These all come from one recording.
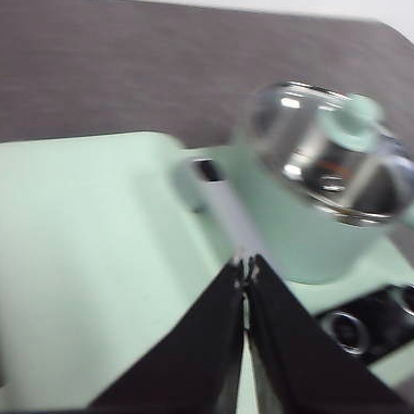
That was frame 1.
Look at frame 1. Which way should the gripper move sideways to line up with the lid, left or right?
Right
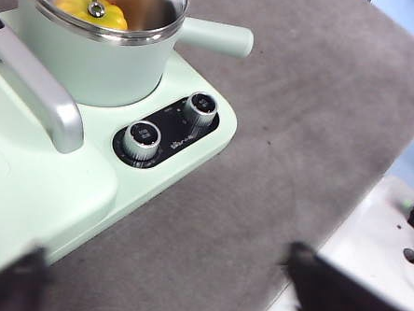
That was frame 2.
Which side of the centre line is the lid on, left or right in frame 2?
Left
